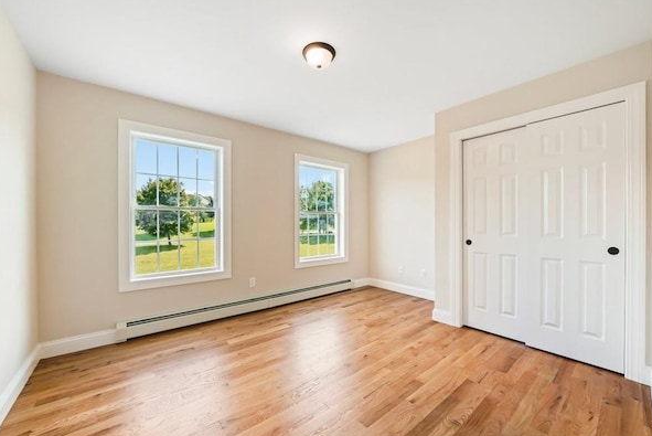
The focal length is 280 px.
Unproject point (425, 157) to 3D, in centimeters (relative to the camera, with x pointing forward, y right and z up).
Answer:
(430, 152, 92)

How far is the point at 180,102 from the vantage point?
10.1 ft

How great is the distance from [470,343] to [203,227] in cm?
317

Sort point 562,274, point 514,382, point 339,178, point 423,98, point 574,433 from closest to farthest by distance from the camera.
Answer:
point 574,433
point 514,382
point 562,274
point 423,98
point 339,178

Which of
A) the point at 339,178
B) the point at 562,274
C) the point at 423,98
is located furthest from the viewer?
the point at 339,178

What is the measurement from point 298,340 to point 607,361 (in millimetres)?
2555

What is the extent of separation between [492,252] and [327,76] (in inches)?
94.2

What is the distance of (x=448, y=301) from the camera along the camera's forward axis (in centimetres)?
318

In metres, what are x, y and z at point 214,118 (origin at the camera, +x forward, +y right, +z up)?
(3.43, -1.35, 1.20)

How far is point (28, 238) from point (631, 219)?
15.2ft

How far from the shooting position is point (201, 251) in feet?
11.1

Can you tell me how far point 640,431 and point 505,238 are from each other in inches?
62.9

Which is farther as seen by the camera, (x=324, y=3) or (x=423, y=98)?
(x=423, y=98)

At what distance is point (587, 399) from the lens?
5.96 feet

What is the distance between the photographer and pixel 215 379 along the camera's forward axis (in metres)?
2.07

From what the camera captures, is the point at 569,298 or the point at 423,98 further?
the point at 423,98

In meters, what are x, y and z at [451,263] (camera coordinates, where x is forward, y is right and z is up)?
(3.15, 1.42, -0.52)

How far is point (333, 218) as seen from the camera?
4.85 m

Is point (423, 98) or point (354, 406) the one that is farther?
point (423, 98)

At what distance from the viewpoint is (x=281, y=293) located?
3.97 m

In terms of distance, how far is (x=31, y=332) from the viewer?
2260mm

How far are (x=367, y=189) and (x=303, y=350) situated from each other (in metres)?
3.33

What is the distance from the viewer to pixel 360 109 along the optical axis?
329 cm
